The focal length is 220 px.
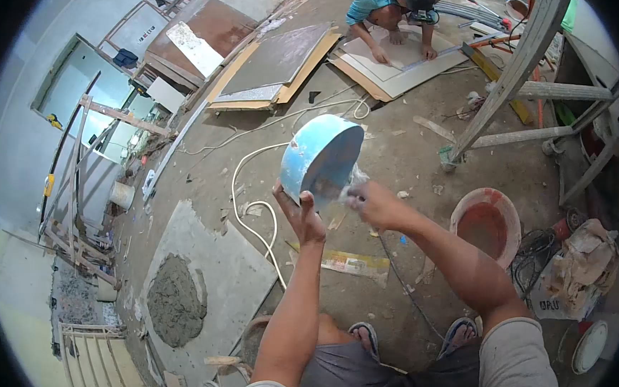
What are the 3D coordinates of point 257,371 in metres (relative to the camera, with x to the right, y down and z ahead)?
(-0.084, 0.274, 0.249)

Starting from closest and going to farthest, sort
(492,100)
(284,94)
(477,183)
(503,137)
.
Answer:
1. (492,100)
2. (503,137)
3. (477,183)
4. (284,94)

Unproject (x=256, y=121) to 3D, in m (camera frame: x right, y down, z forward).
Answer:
(-0.345, -0.474, 1.354)

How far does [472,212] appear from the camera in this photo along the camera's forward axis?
553 millimetres

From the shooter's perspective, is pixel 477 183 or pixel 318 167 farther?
pixel 477 183

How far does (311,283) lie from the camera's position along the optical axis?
0.35 m

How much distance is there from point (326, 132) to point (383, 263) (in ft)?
1.87

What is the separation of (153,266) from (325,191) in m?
1.62

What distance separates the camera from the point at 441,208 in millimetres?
678

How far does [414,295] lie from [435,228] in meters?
0.46

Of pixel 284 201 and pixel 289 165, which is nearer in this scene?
pixel 289 165

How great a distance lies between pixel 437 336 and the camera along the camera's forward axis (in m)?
0.50

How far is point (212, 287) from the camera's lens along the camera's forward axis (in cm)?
96.2

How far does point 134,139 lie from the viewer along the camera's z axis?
332.4 centimetres

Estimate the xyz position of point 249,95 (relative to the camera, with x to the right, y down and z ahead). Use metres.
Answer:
(-0.411, -0.669, 1.355)

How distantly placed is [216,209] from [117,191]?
2.25 m

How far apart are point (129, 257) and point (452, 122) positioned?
9.783 feet

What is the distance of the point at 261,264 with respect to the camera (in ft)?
2.93

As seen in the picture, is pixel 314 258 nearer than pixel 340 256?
Yes

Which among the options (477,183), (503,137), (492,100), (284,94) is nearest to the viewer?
(492,100)

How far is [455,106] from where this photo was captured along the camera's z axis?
0.79 meters

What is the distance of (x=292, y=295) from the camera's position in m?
0.33

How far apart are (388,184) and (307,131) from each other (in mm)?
587
